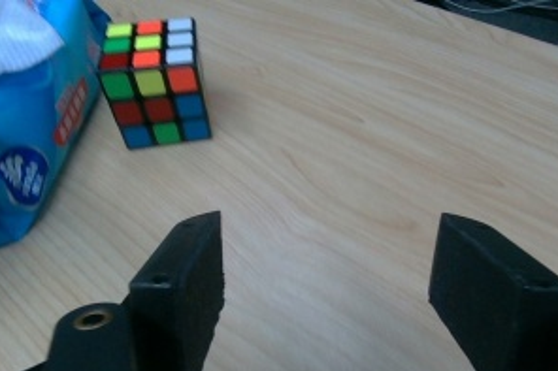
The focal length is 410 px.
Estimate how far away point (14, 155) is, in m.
0.214
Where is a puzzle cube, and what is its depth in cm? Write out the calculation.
Pixel: (151, 74)
Endpoints: (103, 89), (200, 75)
Apparent size = √((200 − 103)² + (89 − 75)²) = 98 px
Physical size ≈ 5.5 cm
Distance from the camera = focal length × physical size / apparent size = 410 × 5.5 / 98 = 23.0 cm
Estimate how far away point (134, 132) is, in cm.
25.7
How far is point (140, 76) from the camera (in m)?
0.227
